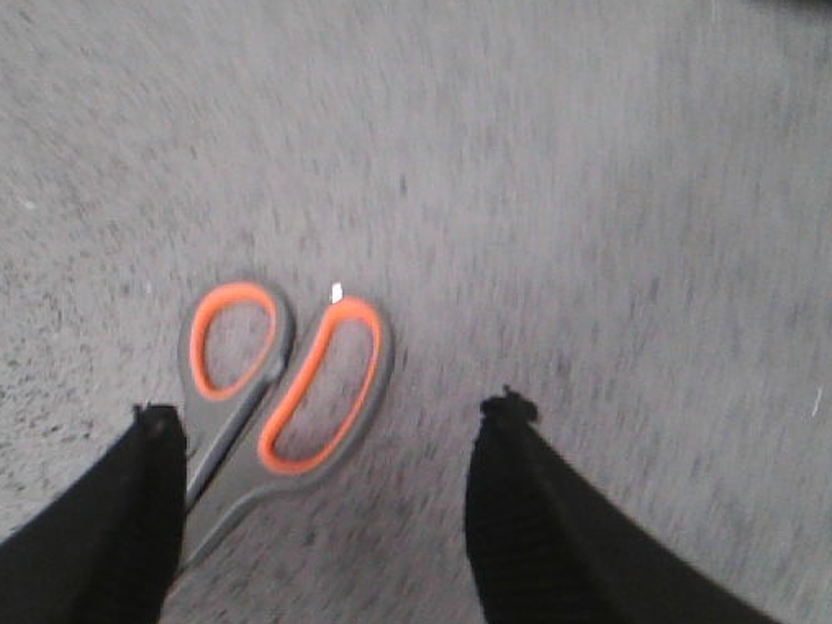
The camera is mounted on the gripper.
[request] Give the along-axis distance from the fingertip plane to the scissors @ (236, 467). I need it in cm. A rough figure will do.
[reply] 12 cm
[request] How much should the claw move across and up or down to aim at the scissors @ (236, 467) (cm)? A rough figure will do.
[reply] left by 3 cm / down by 9 cm
